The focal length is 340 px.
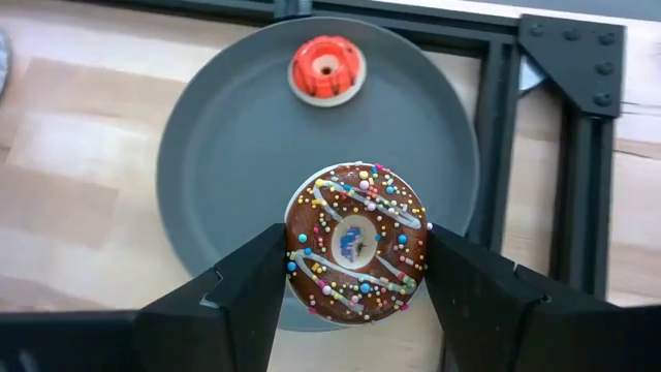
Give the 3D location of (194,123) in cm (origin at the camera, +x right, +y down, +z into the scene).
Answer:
(-9.0, -4.1, 22.7)

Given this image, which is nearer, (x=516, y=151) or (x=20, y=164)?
(x=516, y=151)

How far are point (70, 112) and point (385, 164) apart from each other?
0.780ft

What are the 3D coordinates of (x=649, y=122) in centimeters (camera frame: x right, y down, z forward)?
(20.4, -3.9, 21.1)

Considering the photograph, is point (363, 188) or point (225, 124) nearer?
point (363, 188)

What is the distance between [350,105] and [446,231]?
0.15 m

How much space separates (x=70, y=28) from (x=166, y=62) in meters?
0.09

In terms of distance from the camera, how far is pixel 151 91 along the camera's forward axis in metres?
0.25

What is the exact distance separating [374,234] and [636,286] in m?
0.20

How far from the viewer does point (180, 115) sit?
0.721 feet

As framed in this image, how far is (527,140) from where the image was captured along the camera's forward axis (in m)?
0.21

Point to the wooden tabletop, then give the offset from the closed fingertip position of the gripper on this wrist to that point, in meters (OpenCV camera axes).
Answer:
(71,134), offset (-0.201, -0.055, 0.138)

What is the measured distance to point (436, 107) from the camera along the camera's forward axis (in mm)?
215

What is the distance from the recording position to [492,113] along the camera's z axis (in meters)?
0.20

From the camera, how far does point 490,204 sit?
7.55 inches

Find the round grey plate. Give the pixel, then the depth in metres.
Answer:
[223, 155], 0.228 metres

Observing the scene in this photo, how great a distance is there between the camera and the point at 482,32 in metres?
0.21

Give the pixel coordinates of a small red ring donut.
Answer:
(325, 68)

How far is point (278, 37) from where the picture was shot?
0.23 m

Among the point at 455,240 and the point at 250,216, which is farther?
the point at 250,216
